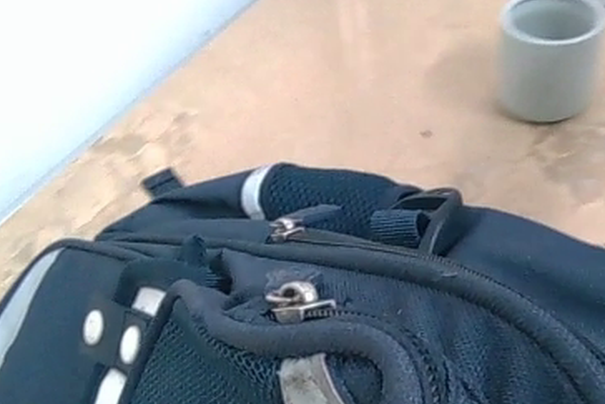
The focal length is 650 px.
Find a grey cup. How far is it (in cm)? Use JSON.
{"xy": [550, 50], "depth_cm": 45.1}
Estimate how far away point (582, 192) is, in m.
0.458
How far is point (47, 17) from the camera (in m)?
0.528
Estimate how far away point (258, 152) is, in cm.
51.4
